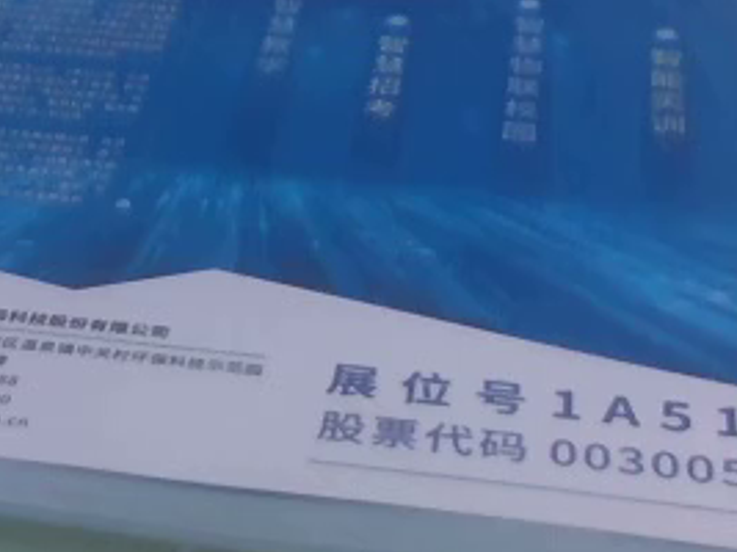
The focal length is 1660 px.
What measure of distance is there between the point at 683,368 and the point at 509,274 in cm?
3.7

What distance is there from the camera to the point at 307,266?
0.313 m

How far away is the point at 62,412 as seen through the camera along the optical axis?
0.278m

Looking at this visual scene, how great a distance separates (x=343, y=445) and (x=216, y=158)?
0.283 ft

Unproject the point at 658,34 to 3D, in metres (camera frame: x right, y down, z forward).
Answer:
(0.062, -0.052, 0.385)

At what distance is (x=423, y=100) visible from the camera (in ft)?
1.180

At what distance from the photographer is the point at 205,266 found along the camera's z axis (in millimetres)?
311

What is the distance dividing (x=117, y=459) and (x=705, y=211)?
12.7 centimetres

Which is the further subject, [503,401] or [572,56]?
[572,56]

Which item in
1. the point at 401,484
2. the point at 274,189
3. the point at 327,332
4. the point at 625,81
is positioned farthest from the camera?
the point at 625,81

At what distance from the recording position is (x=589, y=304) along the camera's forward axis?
30.7cm

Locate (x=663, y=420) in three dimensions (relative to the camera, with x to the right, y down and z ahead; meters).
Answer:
(0.048, 0.024, 0.283)

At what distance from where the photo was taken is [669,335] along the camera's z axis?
30.1cm

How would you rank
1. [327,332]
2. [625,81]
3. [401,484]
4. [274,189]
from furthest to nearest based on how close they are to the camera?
[625,81]
[274,189]
[327,332]
[401,484]

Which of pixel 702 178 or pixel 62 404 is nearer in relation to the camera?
pixel 62 404

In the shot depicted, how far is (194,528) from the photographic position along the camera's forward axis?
27.4 cm

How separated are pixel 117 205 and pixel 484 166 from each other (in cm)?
7.3

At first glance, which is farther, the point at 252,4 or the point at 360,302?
the point at 252,4

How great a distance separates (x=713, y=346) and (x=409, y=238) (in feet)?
0.193

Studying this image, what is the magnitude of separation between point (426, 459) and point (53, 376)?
0.066m

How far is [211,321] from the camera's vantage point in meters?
0.298

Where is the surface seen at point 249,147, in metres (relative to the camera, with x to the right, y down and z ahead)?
(-0.024, -0.026, 0.343)

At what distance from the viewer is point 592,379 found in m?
0.291
